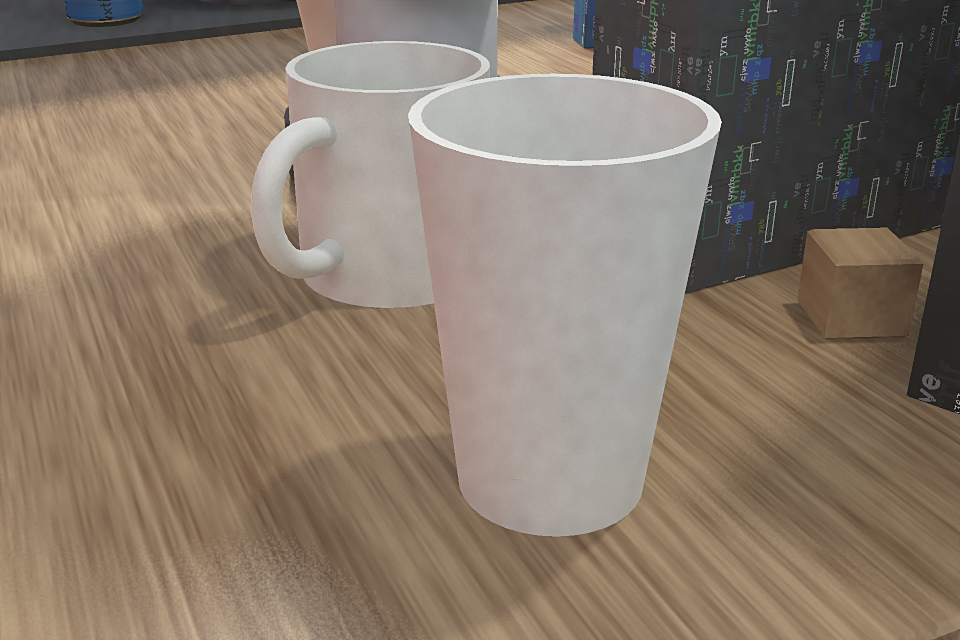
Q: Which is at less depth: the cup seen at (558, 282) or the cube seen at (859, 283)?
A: The cup
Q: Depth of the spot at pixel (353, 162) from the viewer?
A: Approx. 38 cm
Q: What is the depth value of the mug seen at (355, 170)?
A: Approx. 38 cm
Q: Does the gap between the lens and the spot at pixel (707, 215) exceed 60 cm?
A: No
